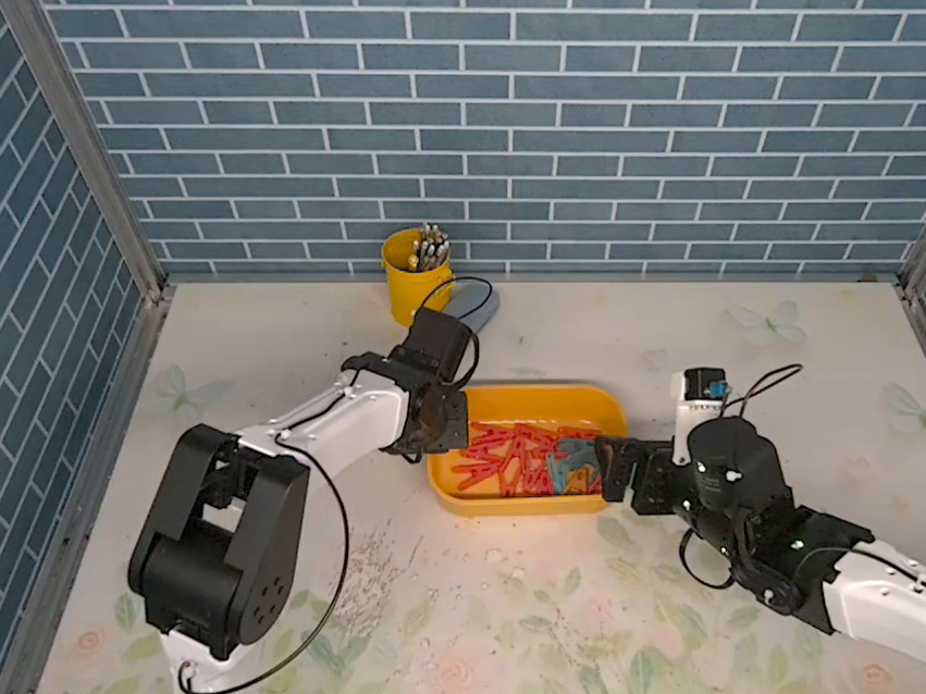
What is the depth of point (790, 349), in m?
1.157
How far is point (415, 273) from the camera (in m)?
1.090
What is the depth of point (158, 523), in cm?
53.5
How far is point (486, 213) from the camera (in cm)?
117.3
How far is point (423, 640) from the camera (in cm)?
88.2
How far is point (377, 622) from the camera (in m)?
0.897
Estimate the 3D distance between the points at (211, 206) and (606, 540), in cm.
72.8
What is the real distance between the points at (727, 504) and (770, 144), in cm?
62.2
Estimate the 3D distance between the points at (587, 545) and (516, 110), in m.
0.557
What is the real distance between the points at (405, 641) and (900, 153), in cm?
91.2
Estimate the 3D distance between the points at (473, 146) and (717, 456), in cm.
61.3
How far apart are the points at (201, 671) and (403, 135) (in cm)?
72.9
